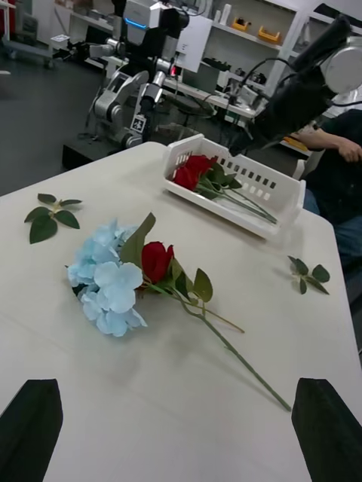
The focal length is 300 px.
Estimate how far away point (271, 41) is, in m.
4.66
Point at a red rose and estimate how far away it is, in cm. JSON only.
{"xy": [156, 261], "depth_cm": 46.4}
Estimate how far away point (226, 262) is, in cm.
62.7
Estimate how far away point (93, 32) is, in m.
5.69
